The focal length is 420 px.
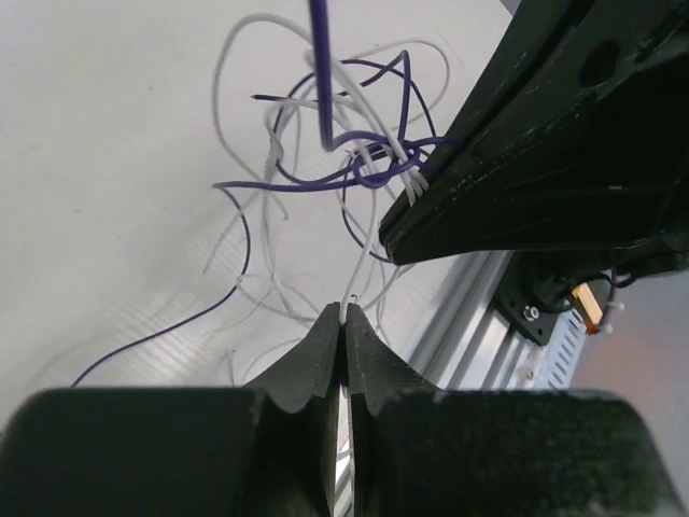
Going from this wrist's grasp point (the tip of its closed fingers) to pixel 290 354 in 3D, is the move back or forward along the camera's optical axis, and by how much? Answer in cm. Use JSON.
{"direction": "back", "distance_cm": 5.4}

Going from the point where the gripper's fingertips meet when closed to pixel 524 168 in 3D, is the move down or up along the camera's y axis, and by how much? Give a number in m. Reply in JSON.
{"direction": "up", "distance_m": 0.043}

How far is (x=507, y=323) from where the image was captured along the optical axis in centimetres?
37.7

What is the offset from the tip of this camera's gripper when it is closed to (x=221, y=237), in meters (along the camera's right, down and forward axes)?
(-0.073, -0.040, 0.130)

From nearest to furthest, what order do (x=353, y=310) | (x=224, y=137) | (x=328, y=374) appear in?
(x=328, y=374) → (x=353, y=310) → (x=224, y=137)

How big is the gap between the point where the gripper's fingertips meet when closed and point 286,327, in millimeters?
140

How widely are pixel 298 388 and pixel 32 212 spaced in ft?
0.78

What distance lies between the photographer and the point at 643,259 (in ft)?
1.03

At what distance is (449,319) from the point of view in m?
0.35

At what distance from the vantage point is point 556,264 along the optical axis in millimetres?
387

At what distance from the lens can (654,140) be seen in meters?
0.09

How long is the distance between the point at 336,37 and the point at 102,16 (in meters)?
0.18

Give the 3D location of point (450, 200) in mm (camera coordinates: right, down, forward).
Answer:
(33, -20, 117)

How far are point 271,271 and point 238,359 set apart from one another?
2.45 inches

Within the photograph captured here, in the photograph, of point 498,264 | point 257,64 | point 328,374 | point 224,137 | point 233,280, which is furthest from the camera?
point 498,264

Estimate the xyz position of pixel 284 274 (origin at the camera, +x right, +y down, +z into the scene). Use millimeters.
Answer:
(-34, 2, 292)

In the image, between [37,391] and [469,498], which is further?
[37,391]

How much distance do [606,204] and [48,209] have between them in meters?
0.27

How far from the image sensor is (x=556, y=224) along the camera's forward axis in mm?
116

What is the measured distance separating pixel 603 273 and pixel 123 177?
0.40 m

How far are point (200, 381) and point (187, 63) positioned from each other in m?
0.22

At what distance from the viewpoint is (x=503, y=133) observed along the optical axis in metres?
0.10

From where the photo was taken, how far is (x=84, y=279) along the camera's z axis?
0.24 meters

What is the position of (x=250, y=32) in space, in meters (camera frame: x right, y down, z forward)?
(-0.065, -0.191, 0.330)

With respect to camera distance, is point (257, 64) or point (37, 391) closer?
point (37, 391)

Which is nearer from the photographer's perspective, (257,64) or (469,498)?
(469,498)

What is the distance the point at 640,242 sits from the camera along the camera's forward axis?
4.59 inches
